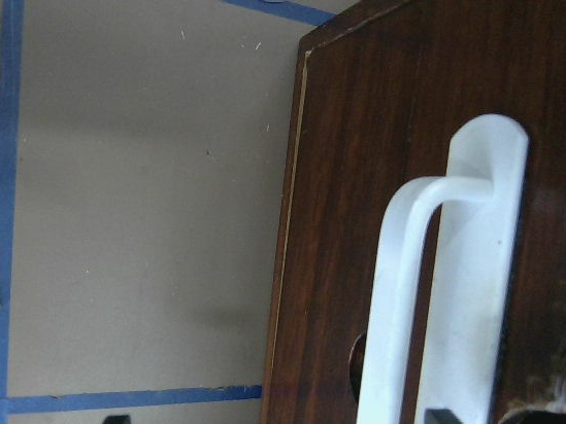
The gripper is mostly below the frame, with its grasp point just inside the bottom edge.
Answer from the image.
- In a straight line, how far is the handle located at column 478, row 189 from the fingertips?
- 10.0 cm
